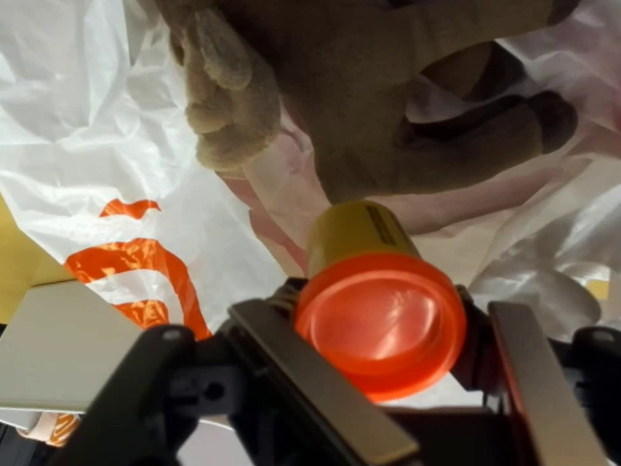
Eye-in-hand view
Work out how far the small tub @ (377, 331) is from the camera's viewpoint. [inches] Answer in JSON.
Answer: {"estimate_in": 5.3}
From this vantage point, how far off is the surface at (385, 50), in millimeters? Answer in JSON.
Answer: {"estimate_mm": 204}
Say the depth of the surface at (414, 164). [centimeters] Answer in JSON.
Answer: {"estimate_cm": 25.2}
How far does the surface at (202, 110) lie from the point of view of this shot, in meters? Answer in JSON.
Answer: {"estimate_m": 0.197}
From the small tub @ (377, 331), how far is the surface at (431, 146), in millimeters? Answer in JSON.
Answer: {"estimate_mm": 143}
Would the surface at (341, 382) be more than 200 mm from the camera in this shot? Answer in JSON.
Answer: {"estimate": false}
